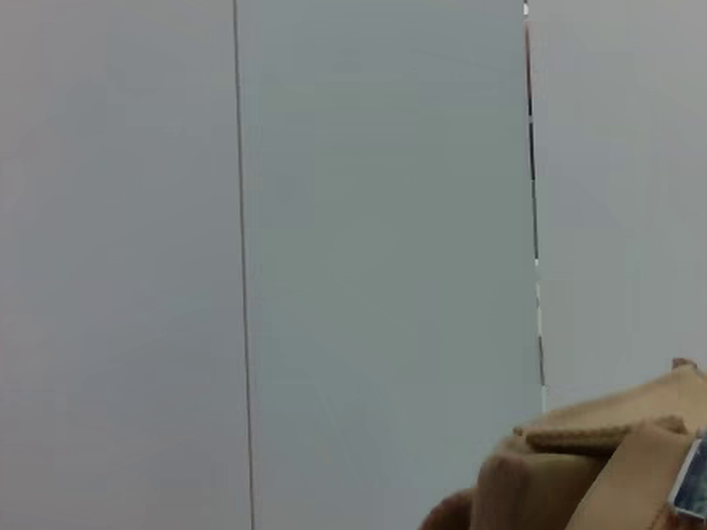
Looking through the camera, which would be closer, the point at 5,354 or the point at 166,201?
the point at 5,354

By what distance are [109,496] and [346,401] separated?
21.2 cm

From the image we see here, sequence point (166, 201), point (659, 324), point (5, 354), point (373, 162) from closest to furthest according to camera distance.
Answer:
1. point (5, 354)
2. point (166, 201)
3. point (373, 162)
4. point (659, 324)

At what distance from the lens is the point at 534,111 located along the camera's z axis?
0.92 meters

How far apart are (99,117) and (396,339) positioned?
318 millimetres

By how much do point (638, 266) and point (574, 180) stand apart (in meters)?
0.10

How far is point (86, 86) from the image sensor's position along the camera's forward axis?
20.19 inches

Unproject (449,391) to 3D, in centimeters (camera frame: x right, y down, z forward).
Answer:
(7.9, 10.4, 81.4)

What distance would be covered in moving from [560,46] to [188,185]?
46.2 cm

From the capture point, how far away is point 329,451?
69.5cm

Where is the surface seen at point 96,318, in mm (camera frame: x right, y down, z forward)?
(-140, 29, 532)

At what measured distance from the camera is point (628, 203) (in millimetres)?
870

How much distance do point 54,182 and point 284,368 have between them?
0.22 metres

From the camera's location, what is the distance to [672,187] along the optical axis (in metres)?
0.85

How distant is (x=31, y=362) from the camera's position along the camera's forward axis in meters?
0.50

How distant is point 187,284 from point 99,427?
0.10 m

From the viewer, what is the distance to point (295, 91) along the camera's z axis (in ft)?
2.16

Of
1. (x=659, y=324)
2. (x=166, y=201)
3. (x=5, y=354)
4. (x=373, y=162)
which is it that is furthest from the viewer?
(x=659, y=324)

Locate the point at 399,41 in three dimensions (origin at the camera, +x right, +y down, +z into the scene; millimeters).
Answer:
(35, -173, 765)

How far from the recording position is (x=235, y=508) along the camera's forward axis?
2.037ft

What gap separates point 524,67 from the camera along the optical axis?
3.031 feet

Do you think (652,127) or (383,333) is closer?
(383,333)
